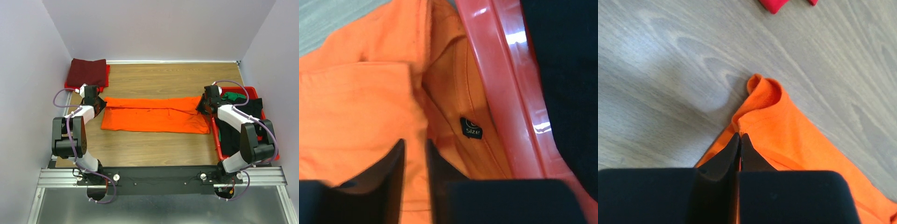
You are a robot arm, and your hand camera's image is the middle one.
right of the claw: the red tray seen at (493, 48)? yes
